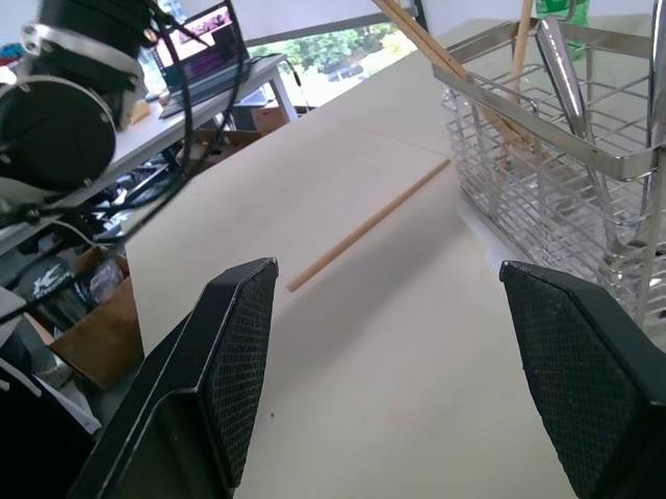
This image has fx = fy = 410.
- Next: the point at (463, 254) or the metal spoon near (567, 88), which is closer to the camera?
- The metal spoon near (567, 88) is closer.
- Depth reading at the point at (281, 97), in inches?
- The point at (281, 97) sits about 61.4 inches away.
- Please tell me the depth of the point at (220, 391) as seen from the camera. Answer in inches.
- About 2.5 inches.
- Estimate depth: the point at (547, 55). Answer in inches.
- About 7.8 inches from the camera.
- What distance is the point at (79, 148) from the camera at, in inches?
- Somewhere near 9.5 inches.
- Please tell me the depth of the point at (541, 214) as seen from the camera. Answer in inches.
- I'd estimate 10.5 inches.
